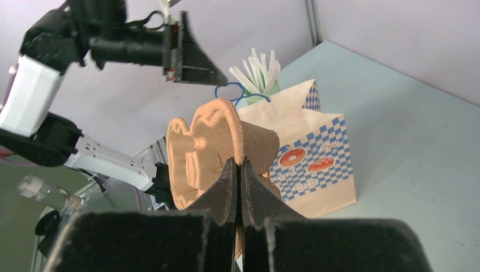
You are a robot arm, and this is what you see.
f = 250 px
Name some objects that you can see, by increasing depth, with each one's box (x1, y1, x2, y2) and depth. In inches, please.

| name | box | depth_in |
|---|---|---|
| checkered paper bag | [238, 80, 356, 218] | 17.7 |
| white paper stick | [265, 62, 281, 91] | 25.3 |
| white paper stick | [268, 50, 276, 70] | 26.7 |
| white paper stick | [252, 57, 267, 93] | 29.0 |
| clear plastic bottle | [17, 175, 84, 215] | 32.2 |

